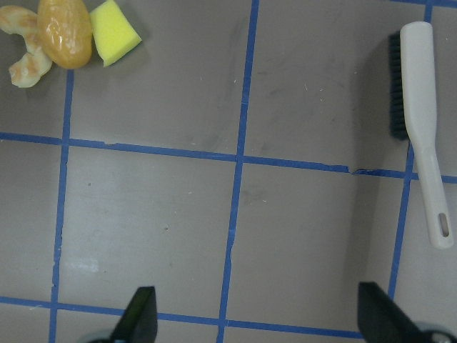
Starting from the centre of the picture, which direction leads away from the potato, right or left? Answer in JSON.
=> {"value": "right"}
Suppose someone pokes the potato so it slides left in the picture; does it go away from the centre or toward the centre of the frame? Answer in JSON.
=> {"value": "away from the centre"}
